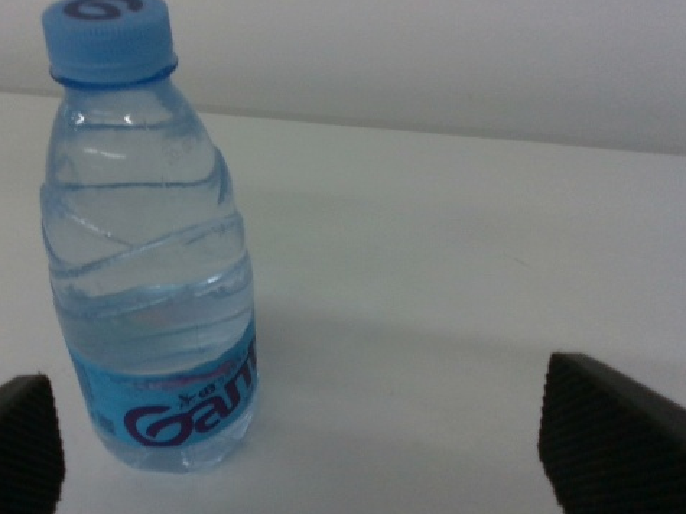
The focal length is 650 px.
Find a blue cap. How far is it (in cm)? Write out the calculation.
Position in the image: (107, 31)
Opposite edges: (48, 49), (169, 29)
Apparent span = sqrt((169 - 48)^2 + (49 - 29)^2) = 123 px
Physical span ≈ 3.0 cm
Depth = focal length * physical span / apparent span = 650 * 3.0 / 123 = 15.9 cm
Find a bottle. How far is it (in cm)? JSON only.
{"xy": [142, 224], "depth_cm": 18.1}
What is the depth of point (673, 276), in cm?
33.7
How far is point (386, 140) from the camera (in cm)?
46.1
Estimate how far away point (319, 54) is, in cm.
49.6
